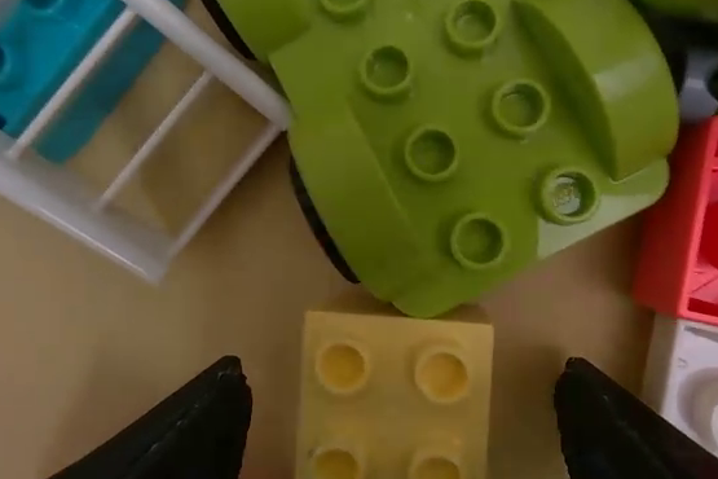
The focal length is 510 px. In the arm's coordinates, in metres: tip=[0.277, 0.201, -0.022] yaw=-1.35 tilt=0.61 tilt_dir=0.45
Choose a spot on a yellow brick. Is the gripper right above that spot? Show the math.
Yellow brick: pixel (396, 404)
Going straight down, the gripper lands at: (400, 386)
Error right in the image ≈ 0.001 m
Error up in the image ≈ -0.001 m
Image right, in the arm's axes = (cos(yaw), sin(yaw)) = (cos(-1.35), sin(-1.35)) = (0.219, -0.976)
Image up, in the arm's axes = (-sin(yaw), cos(yaw)) = (0.976, 0.219)
Move = error right × image right + error up × image up = 0.001 × (0.219, -0.976) + (-0.001) × (0.976, 0.219) = (-0.001, -0.001) m
New position = tip + move = (0.277, 0.201) + (-0.001, -0.001) = (0.276, 0.200) m
Length of the move = √((-0.001)² + (-0.001)²) = 0.001 m
Lined up (within 0.02 m)? 0.001 < 0.02, so yes
